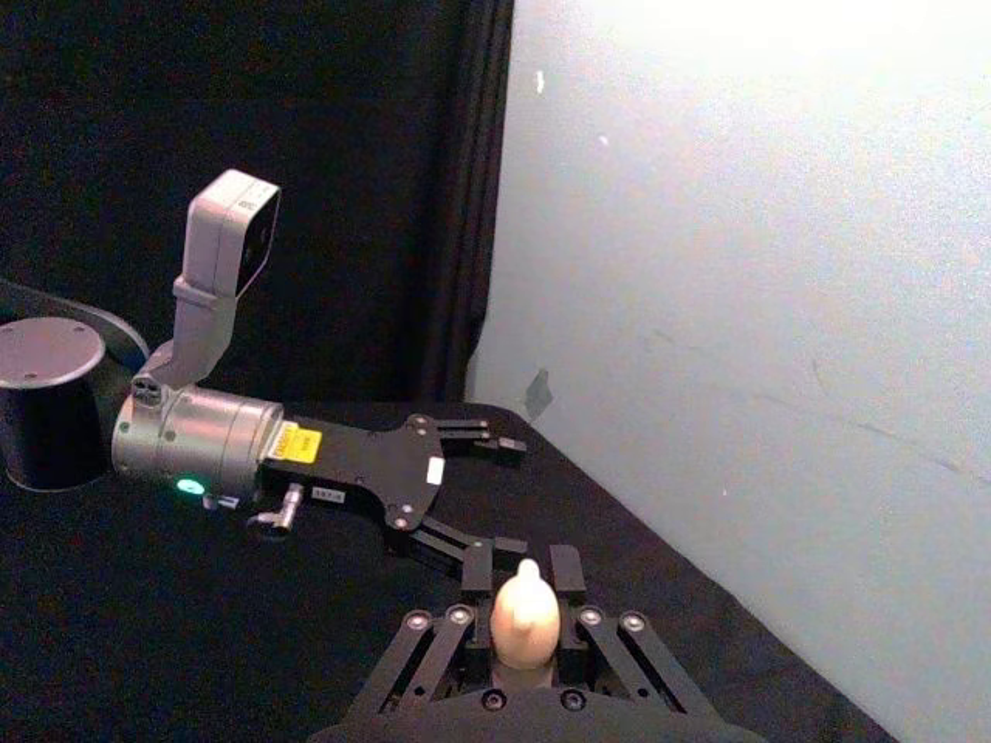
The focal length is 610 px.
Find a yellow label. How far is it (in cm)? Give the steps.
Location: (298, 445)
Edges: (276, 438), (317, 451)
Apparent size = √((317 - 276)² + (451 - 438)²) = 43 px
Real size ≈ 2.4 cm
Distance from the camera = focal length · real size / apparent size = 610 · 2.4 / 43 = 34.0 cm
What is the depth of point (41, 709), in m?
0.30
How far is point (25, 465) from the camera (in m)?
0.32
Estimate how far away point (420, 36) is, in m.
0.89
